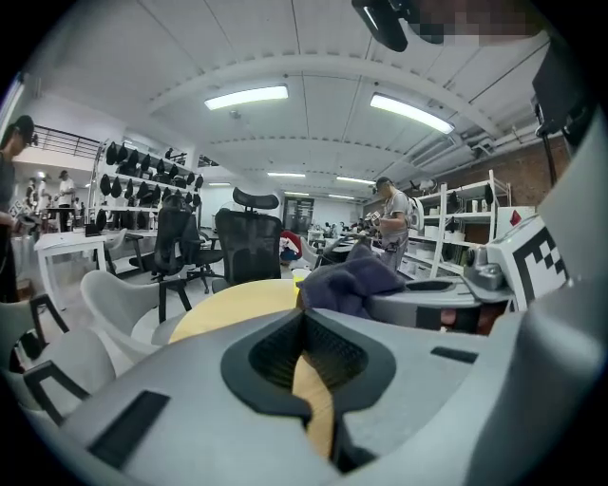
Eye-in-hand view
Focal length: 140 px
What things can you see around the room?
I can see office chairs, a light-coloured armchair, tables, shelving racks, ceiling lights and several people.
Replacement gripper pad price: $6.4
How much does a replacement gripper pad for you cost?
It costs $6.4.
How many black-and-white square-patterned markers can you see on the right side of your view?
I can see one black-and-white patterned marker on the right.
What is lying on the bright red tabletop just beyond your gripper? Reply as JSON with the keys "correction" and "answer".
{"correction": "The tabletop is pale yellow, not bright red.", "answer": "a dark purplish-grey piece of fabric or something soft like it"}
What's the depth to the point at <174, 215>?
1.16 metres.
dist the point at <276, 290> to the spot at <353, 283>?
0.42 metres.
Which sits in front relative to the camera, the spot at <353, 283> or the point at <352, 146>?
The spot at <353, 283>.
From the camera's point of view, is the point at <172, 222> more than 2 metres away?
No.
